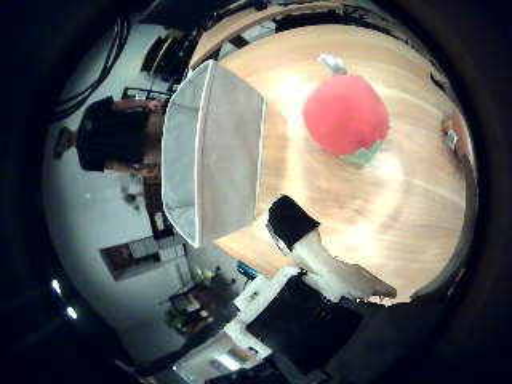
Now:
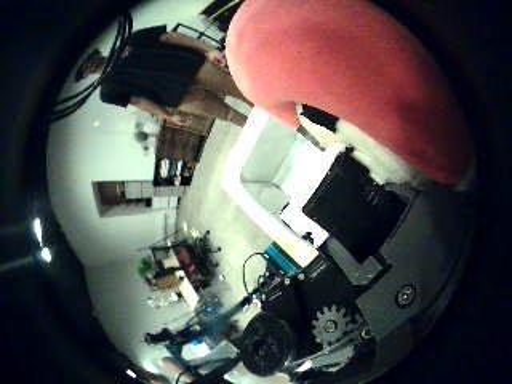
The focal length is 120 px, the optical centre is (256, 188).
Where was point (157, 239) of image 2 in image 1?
[176, 289]
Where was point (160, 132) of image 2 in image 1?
[144, 190]
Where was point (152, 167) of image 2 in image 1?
[148, 223]
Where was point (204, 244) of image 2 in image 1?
[218, 280]
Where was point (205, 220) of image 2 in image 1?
[212, 257]
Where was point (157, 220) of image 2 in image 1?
[170, 271]
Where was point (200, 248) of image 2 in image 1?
[217, 285]
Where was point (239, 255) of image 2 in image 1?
hidden
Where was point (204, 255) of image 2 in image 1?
[222, 290]
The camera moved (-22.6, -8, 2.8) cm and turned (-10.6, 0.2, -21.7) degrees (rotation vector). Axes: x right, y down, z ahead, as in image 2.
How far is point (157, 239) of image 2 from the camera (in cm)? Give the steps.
Match in image 1: (176, 289)
Lens distortion: too large to triangulate
Estimated depth ~ 283.8 cm
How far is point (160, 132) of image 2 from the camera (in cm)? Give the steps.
Match in image 1: (144, 190)
Lens distortion: too large to triangulate
Estimated depth ~ 144.8 cm
